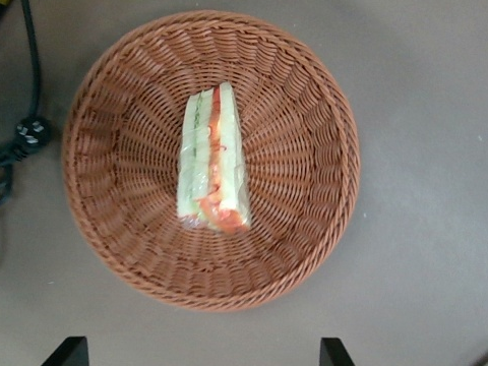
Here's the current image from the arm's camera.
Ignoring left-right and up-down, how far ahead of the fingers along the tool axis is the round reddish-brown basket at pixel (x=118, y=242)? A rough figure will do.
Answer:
around 26 cm
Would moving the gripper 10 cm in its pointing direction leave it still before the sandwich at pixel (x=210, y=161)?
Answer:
yes
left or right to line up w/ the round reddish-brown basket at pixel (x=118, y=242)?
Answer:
left
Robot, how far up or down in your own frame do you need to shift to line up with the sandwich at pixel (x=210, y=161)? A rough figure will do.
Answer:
up 7 cm
